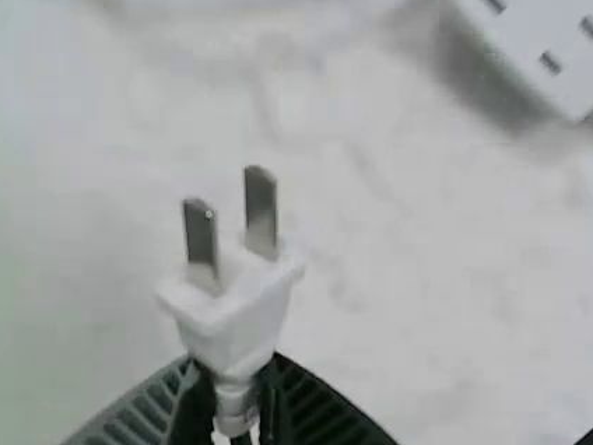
From the camera's point of view, which is nearer: the socket block near (553, 20) or the spot at pixel (460, 391)?
(a) the spot at pixel (460, 391) (b) the socket block near (553, 20)

b

Tell me how far into the scene the spot at pixel (45, 32) sits, measured from the camera.
(a) 20.4 cm (b) 8.9 cm (c) 13.5 cm (d) 5.9 cm

a

Distance between the spot at pixel (446, 206) and the socket block near (553, 20) please
(a) 3.5 cm (b) 5.9 cm

b

Who's closer to the camera, the spot at pixel (9, 280) or the spot at pixel (484, 116)?
(a) the spot at pixel (484, 116) (b) the spot at pixel (9, 280)

a

What depth does the camera see the spot at pixel (323, 245) at?
(a) 21.1 cm (b) 12.8 cm

a

